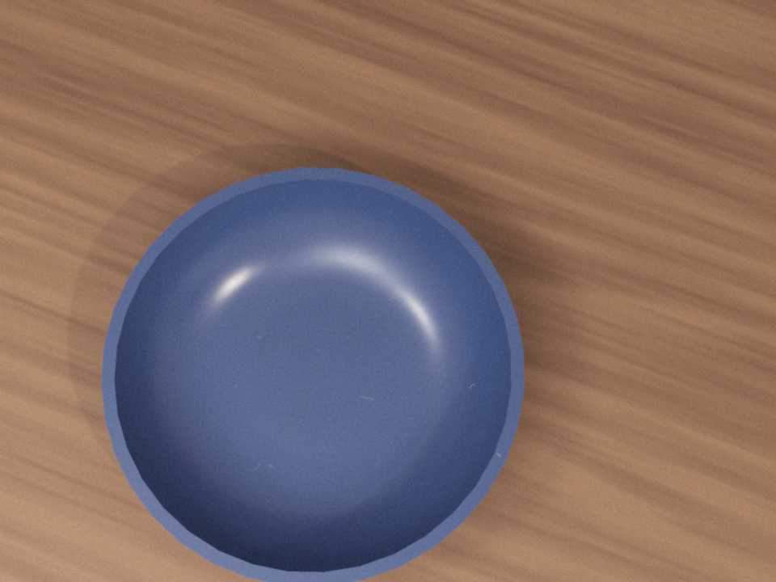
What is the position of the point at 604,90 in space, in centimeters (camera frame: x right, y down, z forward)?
(5.8, -5.4, 27.8)

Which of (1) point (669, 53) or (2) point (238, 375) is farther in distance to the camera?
(1) point (669, 53)

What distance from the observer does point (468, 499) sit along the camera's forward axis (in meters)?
0.23

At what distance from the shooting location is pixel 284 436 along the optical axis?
0.827 ft

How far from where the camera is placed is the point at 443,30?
0.28 m

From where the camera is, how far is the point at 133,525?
0.25m

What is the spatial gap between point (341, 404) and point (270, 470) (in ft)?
0.08

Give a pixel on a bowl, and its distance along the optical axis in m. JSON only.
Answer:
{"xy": [313, 376], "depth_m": 0.255}

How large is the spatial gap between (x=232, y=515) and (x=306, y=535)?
0.02 meters

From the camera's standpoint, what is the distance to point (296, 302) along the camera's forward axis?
0.26 metres

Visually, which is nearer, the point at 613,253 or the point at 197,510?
the point at 197,510

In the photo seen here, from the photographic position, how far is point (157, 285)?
0.25m

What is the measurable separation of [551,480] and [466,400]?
30 millimetres

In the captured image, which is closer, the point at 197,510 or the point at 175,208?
the point at 197,510

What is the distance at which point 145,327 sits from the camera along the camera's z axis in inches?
9.67

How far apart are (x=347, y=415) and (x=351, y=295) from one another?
3.0 centimetres

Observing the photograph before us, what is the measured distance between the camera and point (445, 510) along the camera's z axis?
0.23 metres

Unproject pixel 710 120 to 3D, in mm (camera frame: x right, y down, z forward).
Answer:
(86, -46, 276)
